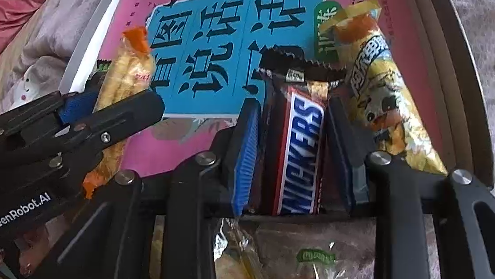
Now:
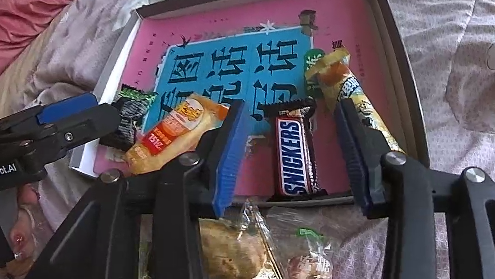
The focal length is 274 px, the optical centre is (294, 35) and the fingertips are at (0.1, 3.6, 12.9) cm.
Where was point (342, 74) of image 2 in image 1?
[366, 30]
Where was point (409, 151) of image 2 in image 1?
[451, 139]
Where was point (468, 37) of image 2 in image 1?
out of view
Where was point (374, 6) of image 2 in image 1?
out of view
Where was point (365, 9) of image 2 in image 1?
out of view
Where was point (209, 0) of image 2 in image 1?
out of view
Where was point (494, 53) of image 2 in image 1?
out of view
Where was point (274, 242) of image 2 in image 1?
[265, 270]
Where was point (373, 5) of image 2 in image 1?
out of view
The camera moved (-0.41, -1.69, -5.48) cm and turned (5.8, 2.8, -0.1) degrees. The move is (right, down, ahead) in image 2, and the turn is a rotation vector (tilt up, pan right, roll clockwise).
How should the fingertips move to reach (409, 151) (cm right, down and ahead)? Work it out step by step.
Match in image 1: (451, 139)
Lens distortion: too large to triangulate
Depth by eye ≈ 15.8 cm
Right of the camera ≈ 7.6 cm
Down from the camera ≈ 7.7 cm
Offset = (right, down, depth) - fingertips = (7.6, 7.7, 15.8) - (0.1, 3.6, 12.9) = (7.5, 4.1, 2.9) cm
Between the fingers? no
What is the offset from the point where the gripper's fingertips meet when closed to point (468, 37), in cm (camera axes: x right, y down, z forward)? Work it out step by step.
Match in image 1: out of view, so can't triangulate
Depth by eye ≈ 19.8 cm
Right of the camera ≈ 14.7 cm
Down from the camera ≈ 0.1 cm
Offset = (right, down, depth) - fingertips = (14.7, 0.1, 19.8) - (0.1, 3.6, 12.9) = (14.6, -3.5, 6.9) cm
Between the fingers? no
